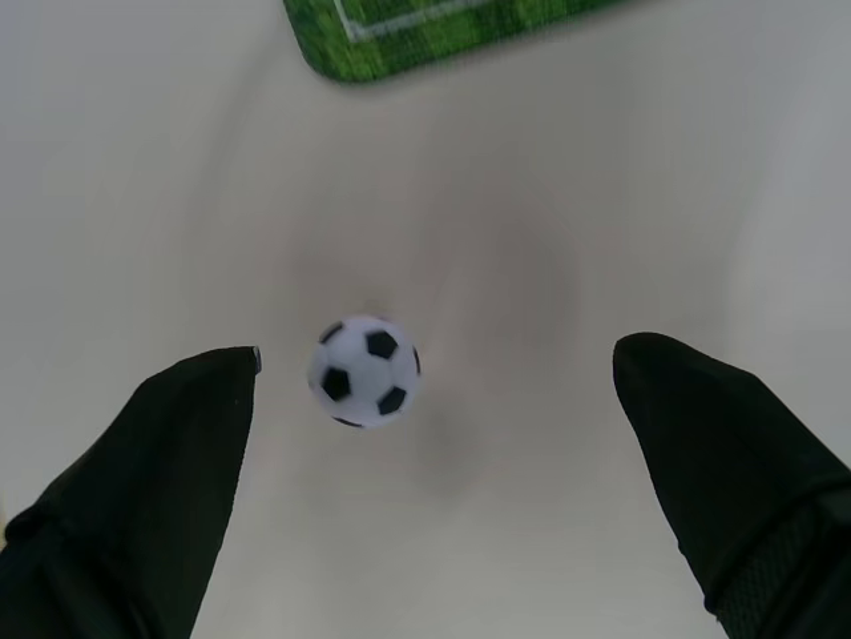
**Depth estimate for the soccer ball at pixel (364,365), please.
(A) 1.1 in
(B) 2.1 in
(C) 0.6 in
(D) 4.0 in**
D

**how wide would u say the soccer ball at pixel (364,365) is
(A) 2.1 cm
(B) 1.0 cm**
A

